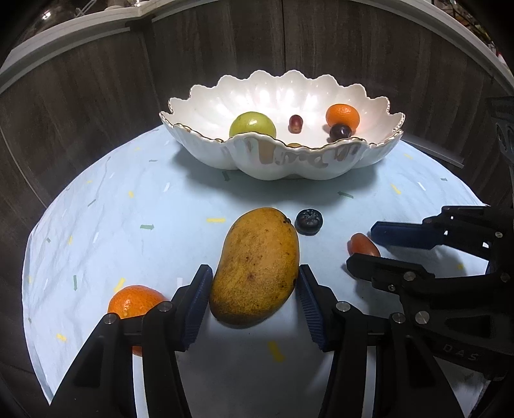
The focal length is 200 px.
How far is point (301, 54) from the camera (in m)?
0.311
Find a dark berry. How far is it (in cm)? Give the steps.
Position in the image: (309, 221)
Edge pixels: (295, 218), (322, 225)
Size in the image = sqrt((322 - 295)**2 + (225 - 218)**2) = 28 px
True size ~ 2.1 cm
Depth = focal length * true size / size in the image = 200 * 2.1 / 28 = 15.0 cm
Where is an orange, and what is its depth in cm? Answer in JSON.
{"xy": [135, 304], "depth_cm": 8.5}
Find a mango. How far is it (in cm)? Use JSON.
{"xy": [255, 267], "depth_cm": 10.1}
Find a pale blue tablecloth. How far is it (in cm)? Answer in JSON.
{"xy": [128, 205], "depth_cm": 18.0}
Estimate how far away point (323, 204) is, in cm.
16.6
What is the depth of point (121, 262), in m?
0.137
